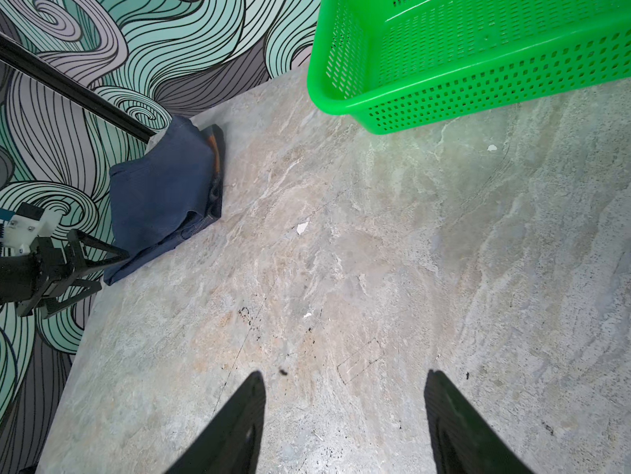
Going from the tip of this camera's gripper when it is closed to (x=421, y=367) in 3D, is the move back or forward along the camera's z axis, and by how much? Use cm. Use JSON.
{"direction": "forward", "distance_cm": 14.8}

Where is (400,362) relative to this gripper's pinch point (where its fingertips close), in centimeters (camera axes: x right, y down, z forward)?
(7.4, 6.6, 16.0)

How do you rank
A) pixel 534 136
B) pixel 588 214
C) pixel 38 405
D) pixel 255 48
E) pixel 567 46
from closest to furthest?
pixel 567 46, pixel 588 214, pixel 534 136, pixel 255 48, pixel 38 405

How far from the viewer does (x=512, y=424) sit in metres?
0.194

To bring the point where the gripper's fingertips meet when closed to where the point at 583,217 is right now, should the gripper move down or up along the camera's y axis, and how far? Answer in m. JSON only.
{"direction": "up", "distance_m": 0.065}

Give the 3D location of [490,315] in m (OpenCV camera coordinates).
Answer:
(0.156, 0.066, 0.223)

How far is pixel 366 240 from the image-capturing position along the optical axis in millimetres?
314

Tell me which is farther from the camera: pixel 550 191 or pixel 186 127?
pixel 186 127

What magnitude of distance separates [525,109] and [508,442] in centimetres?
29.1

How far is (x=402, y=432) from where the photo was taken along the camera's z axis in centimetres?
23.6

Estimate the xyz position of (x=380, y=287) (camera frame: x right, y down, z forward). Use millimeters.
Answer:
(73, 52, 287)

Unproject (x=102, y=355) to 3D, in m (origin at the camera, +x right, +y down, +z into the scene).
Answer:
(-0.404, 0.212, 0.562)

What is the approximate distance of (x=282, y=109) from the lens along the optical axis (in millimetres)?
485

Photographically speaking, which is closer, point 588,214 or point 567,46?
point 567,46

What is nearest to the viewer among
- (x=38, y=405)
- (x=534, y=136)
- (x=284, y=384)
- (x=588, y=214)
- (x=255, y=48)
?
(x=588, y=214)

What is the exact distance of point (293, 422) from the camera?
299mm

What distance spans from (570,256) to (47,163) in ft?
3.061

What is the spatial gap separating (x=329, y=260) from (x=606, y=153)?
28.6cm

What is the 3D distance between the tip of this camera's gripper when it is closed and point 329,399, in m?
0.219

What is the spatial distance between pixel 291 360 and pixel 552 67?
1.229 ft

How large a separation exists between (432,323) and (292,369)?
0.171 metres

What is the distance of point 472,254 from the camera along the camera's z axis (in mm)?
245

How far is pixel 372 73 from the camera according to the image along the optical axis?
0.377 metres

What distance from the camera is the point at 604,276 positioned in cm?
18.6

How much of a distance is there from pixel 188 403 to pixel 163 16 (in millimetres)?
601

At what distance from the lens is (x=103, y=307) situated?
61.9 centimetres

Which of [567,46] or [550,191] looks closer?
[567,46]
